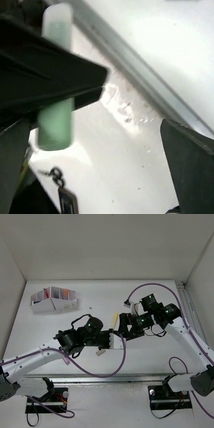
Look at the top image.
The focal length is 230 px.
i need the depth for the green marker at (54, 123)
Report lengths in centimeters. about 15 centimetres
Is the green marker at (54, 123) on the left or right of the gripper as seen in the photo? left
